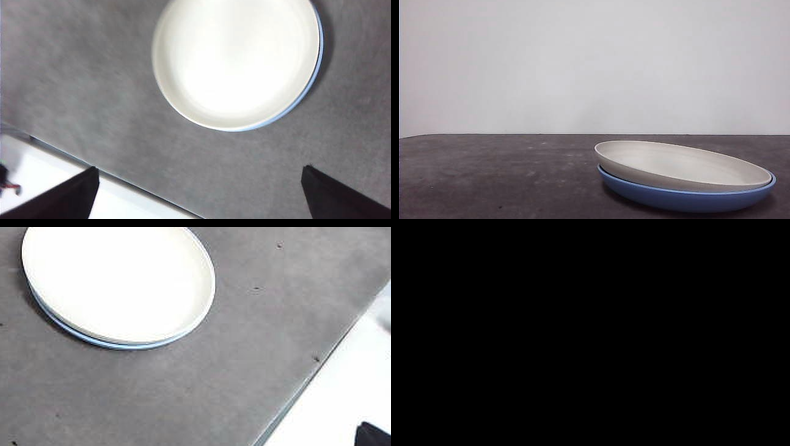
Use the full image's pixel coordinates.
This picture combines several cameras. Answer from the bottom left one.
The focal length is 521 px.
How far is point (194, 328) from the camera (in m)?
0.557
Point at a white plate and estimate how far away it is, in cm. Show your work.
Pixel: (118, 269)
Edge pixels: (24, 273), (214, 273)
Size in the image = 214 − 24 = 190 px
True size ≈ 20.1 cm
Distance from the camera = focal length × true size ÷ size in the image = 521 × 20.1 ÷ 190 = 55.1 cm
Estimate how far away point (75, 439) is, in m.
0.461
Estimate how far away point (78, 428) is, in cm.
46.7
